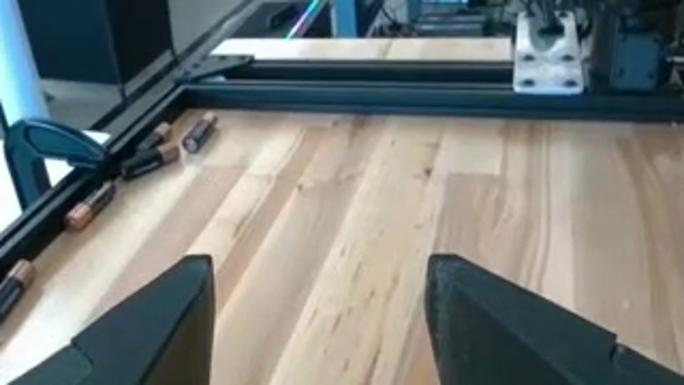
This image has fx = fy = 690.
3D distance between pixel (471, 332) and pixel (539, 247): 330 millimetres.
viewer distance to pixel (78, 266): 417 millimetres.
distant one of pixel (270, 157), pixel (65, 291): Pixel (270, 157).
